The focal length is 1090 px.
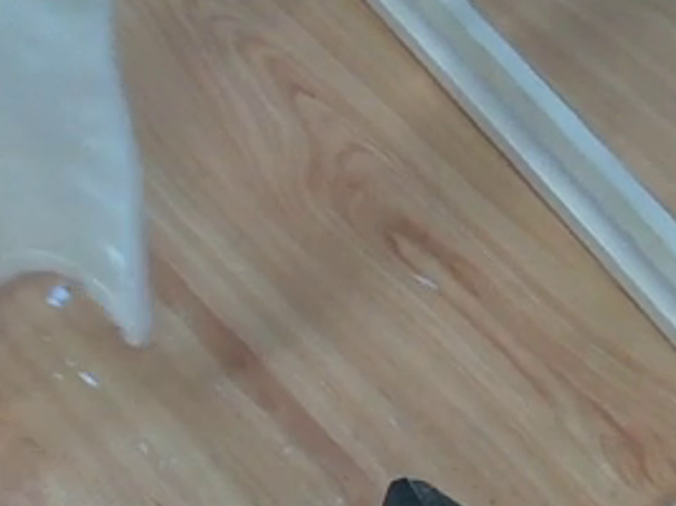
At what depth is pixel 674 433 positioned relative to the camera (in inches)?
18.51

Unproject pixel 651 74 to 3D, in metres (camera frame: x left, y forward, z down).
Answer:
(-0.142, 0.547, -0.081)

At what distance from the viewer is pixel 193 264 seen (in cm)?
47.8

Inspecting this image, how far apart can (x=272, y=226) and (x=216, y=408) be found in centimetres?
8.9

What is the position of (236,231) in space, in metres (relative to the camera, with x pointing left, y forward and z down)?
(0.047, 0.488, -0.009)

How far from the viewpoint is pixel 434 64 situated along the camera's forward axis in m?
0.528

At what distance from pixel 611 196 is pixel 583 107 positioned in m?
0.077

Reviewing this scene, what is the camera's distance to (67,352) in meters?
0.454

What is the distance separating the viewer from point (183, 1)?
0.539m

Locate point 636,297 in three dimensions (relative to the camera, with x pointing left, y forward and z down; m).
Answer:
(-0.123, 0.488, 0.020)

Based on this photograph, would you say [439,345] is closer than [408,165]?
Yes

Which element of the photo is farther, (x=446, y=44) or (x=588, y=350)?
(x=446, y=44)

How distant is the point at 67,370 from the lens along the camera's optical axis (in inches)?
17.74

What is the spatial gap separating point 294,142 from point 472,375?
13.3 cm

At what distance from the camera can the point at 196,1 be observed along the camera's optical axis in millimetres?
540

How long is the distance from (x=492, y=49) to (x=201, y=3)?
14.3cm

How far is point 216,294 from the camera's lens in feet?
1.553

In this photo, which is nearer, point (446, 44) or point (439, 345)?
point (439, 345)

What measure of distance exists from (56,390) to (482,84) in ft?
0.774

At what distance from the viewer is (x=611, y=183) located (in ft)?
1.538

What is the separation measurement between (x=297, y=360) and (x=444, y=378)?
62 millimetres
